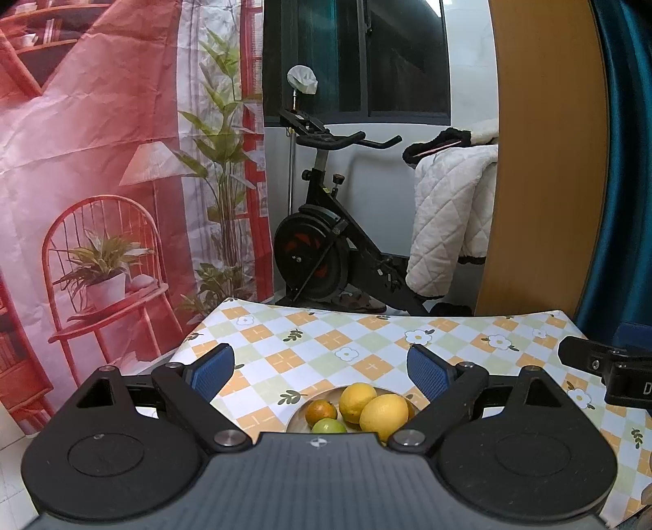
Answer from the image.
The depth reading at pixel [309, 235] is 1465 mm.
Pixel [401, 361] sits 531 mm from the camera.
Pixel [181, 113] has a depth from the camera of 815 mm.
